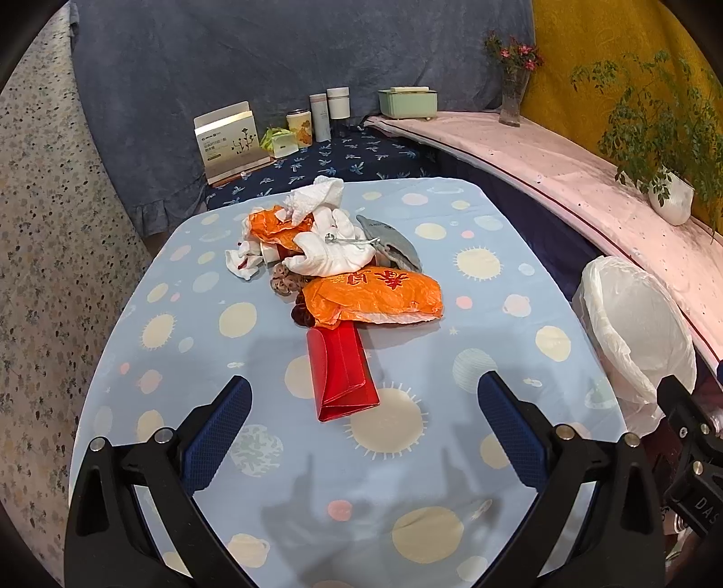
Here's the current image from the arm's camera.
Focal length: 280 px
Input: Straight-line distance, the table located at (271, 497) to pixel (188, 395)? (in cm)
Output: The distance is about 14.4 cm.
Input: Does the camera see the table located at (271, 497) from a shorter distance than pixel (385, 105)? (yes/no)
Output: yes
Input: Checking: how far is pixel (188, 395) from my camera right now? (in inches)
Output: The camera is 9.6 in from pixel (188, 395).
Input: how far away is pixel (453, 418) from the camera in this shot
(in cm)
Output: Depth: 21.5 cm.
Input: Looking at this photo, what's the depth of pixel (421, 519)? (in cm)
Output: 15.7 cm from the camera.
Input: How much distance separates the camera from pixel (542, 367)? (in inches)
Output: Looks like 9.2 in.
